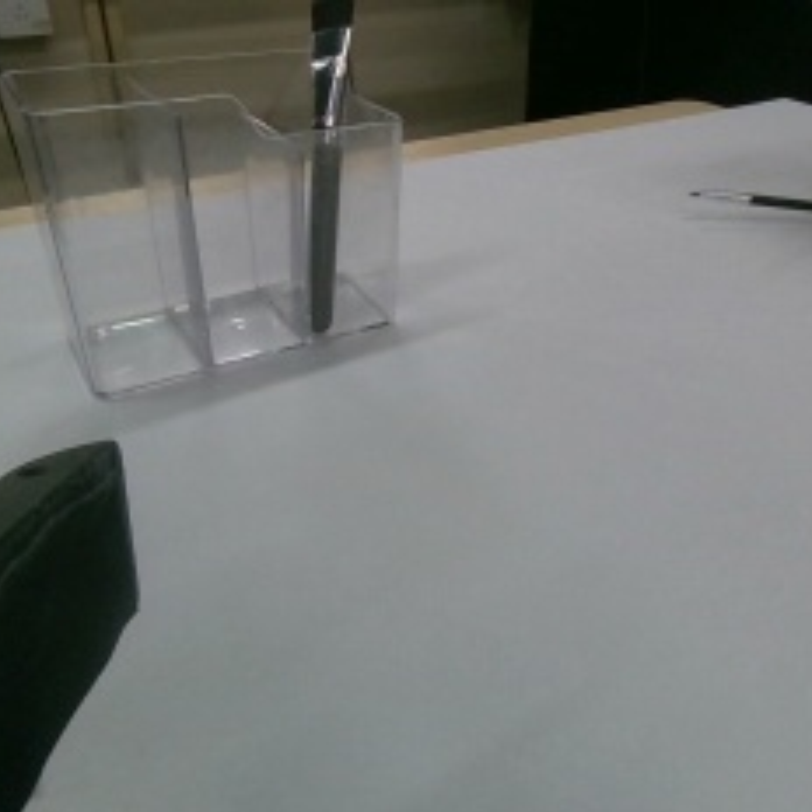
the organizer at (x=176, y=169) width (real): 13cm
the organizer at (x=176, y=169) distance to camera: 24cm
